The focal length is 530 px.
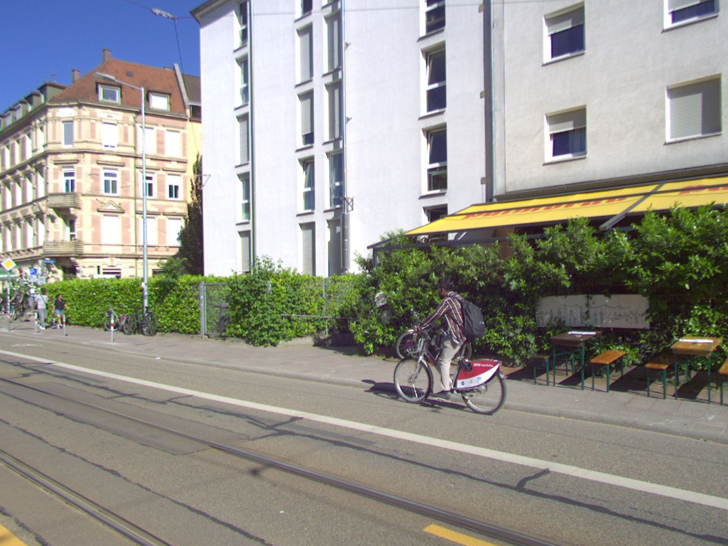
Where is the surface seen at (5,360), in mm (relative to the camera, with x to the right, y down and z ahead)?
(-7881, 1865, 11507)

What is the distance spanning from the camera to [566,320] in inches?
369

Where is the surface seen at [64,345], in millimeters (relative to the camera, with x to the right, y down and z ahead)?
(-8764, 2087, 15331)

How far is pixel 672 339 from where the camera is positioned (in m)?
8.32

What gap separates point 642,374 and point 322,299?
967 cm

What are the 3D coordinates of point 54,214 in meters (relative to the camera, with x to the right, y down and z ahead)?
(-23.38, -4.31, 39.70)

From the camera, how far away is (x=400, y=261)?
41.6ft

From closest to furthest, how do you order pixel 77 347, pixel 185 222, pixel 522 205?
pixel 522 205 < pixel 77 347 < pixel 185 222

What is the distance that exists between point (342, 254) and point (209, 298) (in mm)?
5366

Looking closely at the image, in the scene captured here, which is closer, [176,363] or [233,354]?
[176,363]

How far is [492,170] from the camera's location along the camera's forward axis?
1639 centimetres

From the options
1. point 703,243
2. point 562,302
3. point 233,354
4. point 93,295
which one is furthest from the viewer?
point 93,295

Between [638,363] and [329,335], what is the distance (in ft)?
31.0

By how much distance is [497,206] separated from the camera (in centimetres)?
1375

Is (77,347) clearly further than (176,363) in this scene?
Yes

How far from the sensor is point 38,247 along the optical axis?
41261 millimetres

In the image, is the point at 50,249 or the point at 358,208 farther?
the point at 50,249

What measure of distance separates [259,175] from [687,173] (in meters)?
16.9

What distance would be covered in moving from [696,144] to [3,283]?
53464mm

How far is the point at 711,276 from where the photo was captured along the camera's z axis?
820 centimetres

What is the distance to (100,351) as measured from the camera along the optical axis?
13985 mm

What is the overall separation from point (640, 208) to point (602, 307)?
2.19 metres

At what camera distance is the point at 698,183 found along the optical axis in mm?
10932
